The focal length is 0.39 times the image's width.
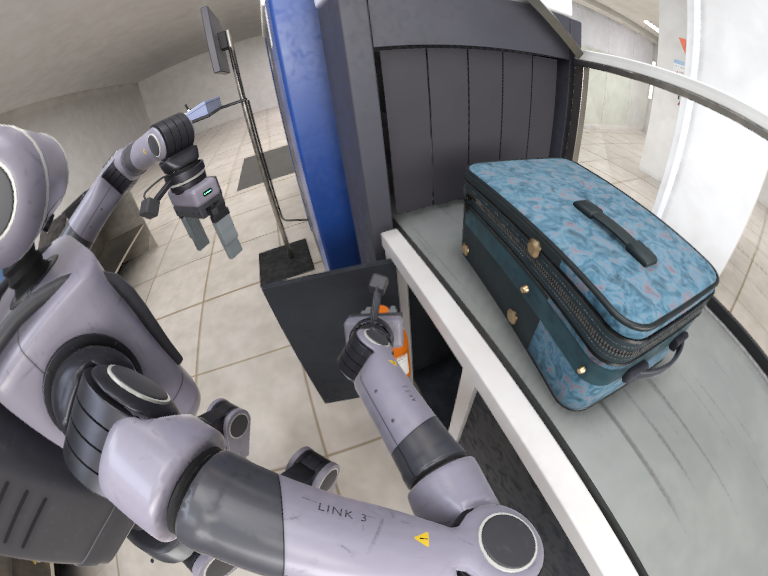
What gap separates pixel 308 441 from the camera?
42.07 inches

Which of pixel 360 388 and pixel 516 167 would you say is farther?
pixel 516 167

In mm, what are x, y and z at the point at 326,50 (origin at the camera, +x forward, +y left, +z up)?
(535, 133, 548)

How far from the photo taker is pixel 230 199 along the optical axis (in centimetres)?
298.8

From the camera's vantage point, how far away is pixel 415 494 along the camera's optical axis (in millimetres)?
216

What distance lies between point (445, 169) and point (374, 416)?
0.606m

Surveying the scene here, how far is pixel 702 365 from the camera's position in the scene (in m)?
0.327

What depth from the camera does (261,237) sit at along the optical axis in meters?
2.247

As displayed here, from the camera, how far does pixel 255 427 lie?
111.9cm

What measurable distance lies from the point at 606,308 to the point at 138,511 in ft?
1.348

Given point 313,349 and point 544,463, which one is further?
point 313,349

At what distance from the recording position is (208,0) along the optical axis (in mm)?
2945

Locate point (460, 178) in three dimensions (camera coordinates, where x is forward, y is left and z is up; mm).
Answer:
(728, -198, 284)

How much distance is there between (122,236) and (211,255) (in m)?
1.218

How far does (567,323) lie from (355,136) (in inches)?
20.18

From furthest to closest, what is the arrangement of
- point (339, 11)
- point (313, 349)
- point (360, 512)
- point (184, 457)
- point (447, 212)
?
point (313, 349) → point (447, 212) → point (339, 11) → point (360, 512) → point (184, 457)

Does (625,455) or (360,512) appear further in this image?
(625,455)

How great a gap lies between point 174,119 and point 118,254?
2.549 metres

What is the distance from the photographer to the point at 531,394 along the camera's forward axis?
383 millimetres

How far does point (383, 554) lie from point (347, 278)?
611 millimetres

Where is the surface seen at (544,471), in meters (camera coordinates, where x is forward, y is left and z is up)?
(0.294, -0.203, -0.232)

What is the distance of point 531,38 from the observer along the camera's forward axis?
48.9 cm

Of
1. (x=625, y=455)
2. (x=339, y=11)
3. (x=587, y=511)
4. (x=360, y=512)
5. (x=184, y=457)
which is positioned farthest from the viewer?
(x=339, y=11)
